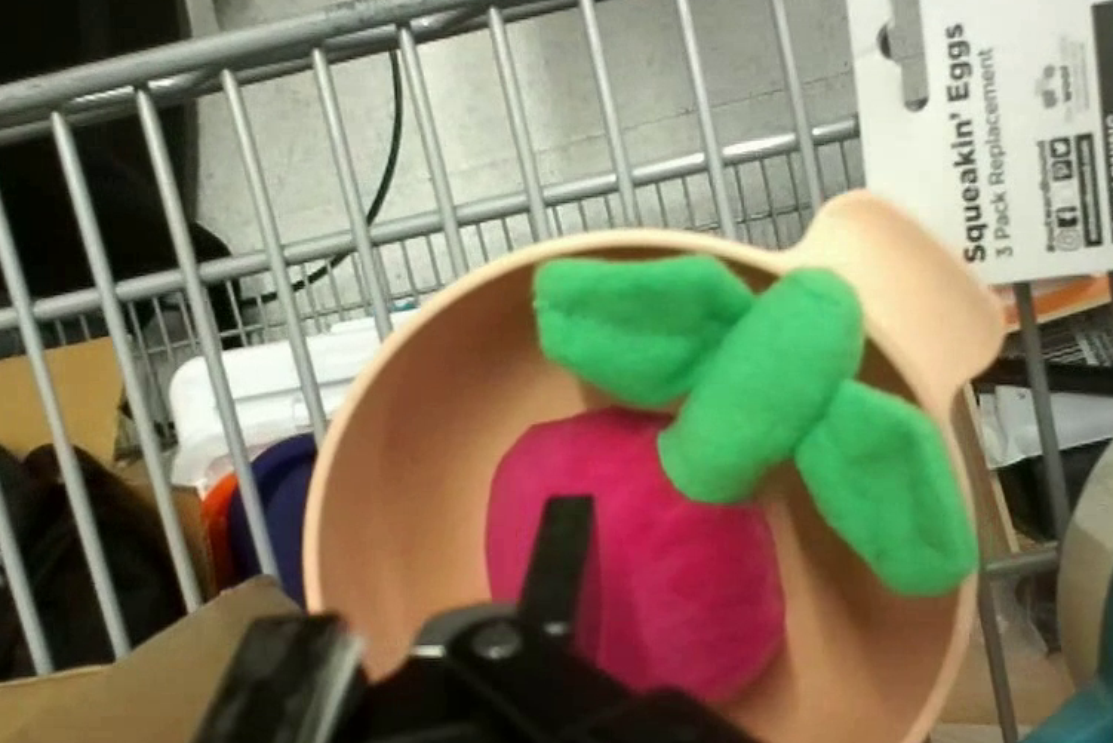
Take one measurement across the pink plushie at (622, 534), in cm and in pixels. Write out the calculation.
Physical span ≈ 6.1 cm
Edge pixels: (504, 457), (781, 639)
Span in pixels = √((781 - 504)² + (639 - 457)²) = 331 px
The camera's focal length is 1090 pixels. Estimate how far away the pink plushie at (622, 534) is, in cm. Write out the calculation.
Distance from the camera = focal length · physical span / span in pixels = 1090 · 6.1 / 331 = 20.1 cm
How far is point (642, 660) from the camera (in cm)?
18.9
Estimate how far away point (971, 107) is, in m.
0.21
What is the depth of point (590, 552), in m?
0.14
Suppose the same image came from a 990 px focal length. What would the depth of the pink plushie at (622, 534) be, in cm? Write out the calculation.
Distance from the camera = focal length · physical span / span in pixels = 990 · 6.1 / 331 = 18.2 cm
